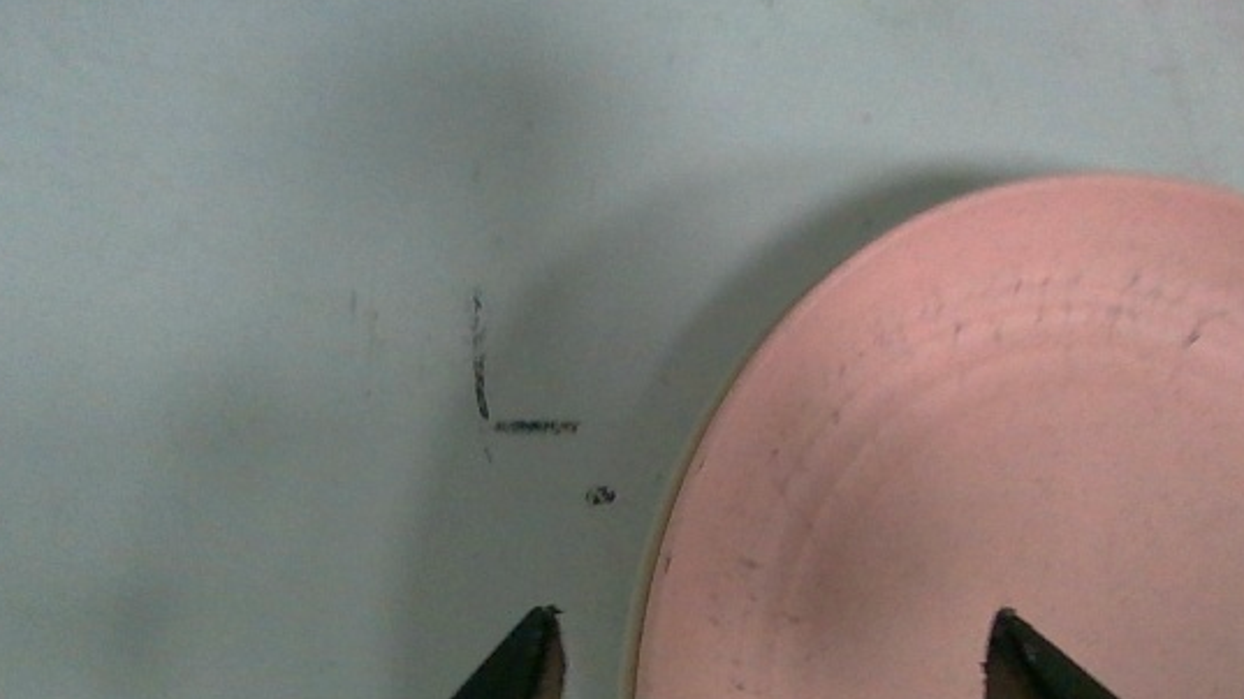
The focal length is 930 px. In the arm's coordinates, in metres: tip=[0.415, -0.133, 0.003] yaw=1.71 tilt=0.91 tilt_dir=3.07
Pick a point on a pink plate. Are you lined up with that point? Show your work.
Pink plate: pixel (1106, 406)
Where the gripper would land if lowered straight down: (630, 662)
Error right in the image ≈ 0.110 m
Error up in the image ≈ 0.061 m
Image right, in the arm's axes = (cos(yaw), sin(yaw)) = (cos(1.71), sin(1.71)) = (-0.139, 0.990)
Image up, in the arm's axes = (-sin(yaw), cos(yaw)) = (-0.990, -0.139)
Move = error right * image right + error up * image up = 0.110 * (-0.139, 0.990) + 0.061 * (-0.990, -0.139) = (-0.076, 0.100) m
New position = tip + move = (0.415, -0.133) + (-0.076, 0.100) = (0.339, -0.033) m
Length of the move = sqrt((-0.076)^2 + 0.100^2) = 0.126 m
Lined up (within 0.02 m)? 0.126 >= 0.02, so no
